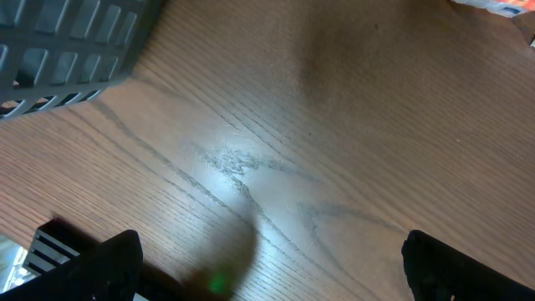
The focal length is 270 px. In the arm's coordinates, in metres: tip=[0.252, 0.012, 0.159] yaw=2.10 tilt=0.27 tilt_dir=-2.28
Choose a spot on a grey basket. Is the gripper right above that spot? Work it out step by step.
Grey basket: at (73, 40)
Spot straight below the gripper: (284, 151)
Gap right in the picture ≈ -0.122 m
Gap up in the picture ≈ 0.083 m
Picture right, in the arm's axes = (cos(yaw), sin(yaw)) = (cos(2.10), sin(2.10)) = (-0.505, 0.863)
Picture up, in the arm's axes = (-sin(yaw), cos(yaw)) = (-0.863, -0.505)
Move = gap right · picture right + gap up · picture up = -0.122 · (-0.505, 0.863) + 0.083 · (-0.863, -0.505) = (-0.010, -0.147) m
Target = tip + move = (0.252, 0.012) + (-0.010, -0.147) = (0.242, -0.135) m
Distance to move = √((-0.010)² + (-0.147)²) = 0.147 m
Lined up (within 0.02 m)? 0.147 ≥ 0.02, so no
